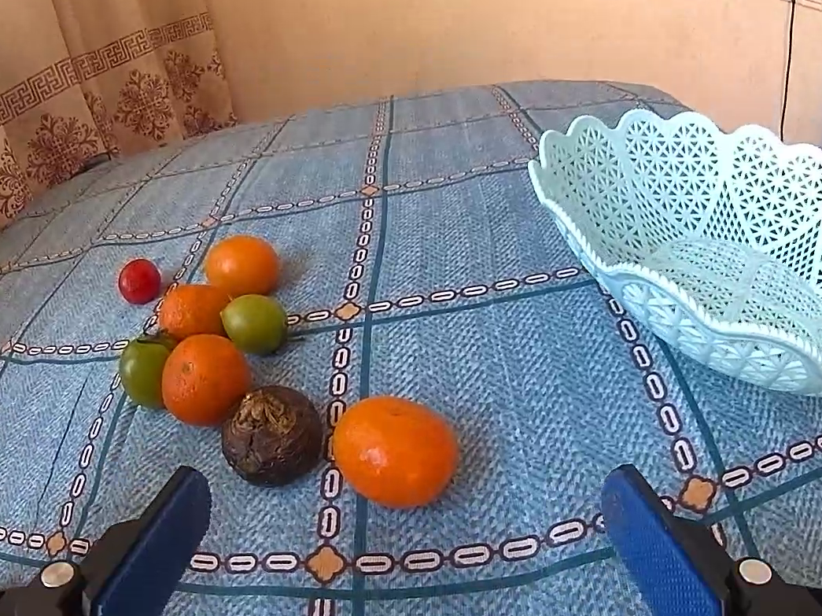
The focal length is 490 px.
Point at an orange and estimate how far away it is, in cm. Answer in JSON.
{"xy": [396, 450], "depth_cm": 14.5}
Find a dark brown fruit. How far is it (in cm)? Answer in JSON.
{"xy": [274, 436], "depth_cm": 16.6}
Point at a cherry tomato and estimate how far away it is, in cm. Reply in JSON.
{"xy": [138, 276], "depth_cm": 27.2}
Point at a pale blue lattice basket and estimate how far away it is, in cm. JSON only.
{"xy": [772, 269], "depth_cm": 19.9}
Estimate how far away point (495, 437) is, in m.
0.17
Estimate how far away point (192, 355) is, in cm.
18.2
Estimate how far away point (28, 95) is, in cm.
50.9
